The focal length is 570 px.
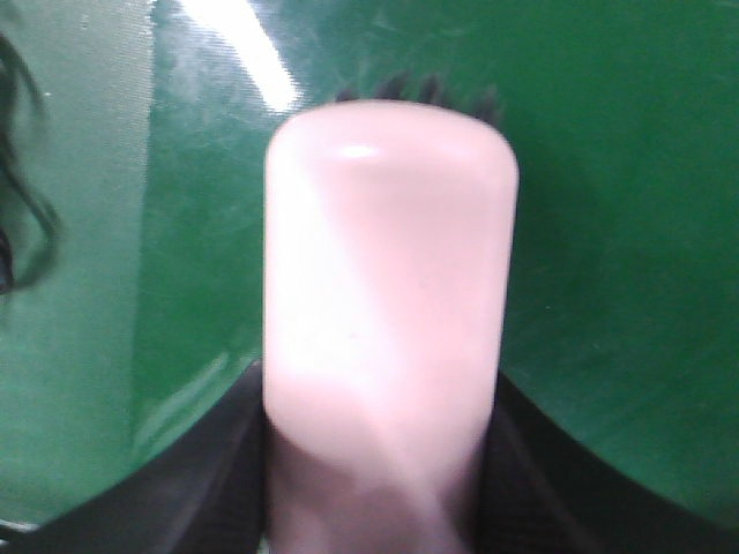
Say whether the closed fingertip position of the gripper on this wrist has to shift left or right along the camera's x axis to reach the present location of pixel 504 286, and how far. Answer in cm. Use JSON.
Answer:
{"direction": "right", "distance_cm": 2.4}

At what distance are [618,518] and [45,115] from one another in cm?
22.9

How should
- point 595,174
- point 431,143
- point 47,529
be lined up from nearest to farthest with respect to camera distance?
point 47,529 → point 431,143 → point 595,174

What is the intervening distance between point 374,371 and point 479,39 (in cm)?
14.2

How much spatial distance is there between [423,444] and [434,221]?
3.8 centimetres

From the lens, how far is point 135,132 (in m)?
0.215

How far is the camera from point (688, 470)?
0.235m

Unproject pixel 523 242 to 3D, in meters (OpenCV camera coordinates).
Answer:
(0.057, -0.006, 0.213)

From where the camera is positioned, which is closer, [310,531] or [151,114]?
[310,531]

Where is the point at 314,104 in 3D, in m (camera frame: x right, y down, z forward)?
(-0.020, -0.056, 0.205)

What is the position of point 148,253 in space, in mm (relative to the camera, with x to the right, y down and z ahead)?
(-88, -3, 229)

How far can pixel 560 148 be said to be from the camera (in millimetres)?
201

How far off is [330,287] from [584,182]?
144mm

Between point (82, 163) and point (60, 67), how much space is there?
1.38 inches

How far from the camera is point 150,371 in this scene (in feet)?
0.807

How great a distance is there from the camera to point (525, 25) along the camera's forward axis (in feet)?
0.628

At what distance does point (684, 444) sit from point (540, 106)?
0.487 ft

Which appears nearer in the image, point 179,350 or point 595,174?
point 595,174

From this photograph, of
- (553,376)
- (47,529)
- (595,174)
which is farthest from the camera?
(553,376)

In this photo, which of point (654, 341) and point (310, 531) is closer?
point (310, 531)

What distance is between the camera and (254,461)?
103mm

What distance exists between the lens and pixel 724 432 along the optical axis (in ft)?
0.751

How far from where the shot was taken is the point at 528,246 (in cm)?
21.3

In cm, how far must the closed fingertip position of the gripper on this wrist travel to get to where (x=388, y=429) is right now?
2.5

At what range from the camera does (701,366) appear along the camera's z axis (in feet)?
0.726

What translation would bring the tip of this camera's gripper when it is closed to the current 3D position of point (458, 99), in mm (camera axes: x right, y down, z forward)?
(31, -86, 80)

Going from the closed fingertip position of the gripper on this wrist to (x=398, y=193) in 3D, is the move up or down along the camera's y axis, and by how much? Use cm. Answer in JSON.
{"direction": "up", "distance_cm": 4.0}
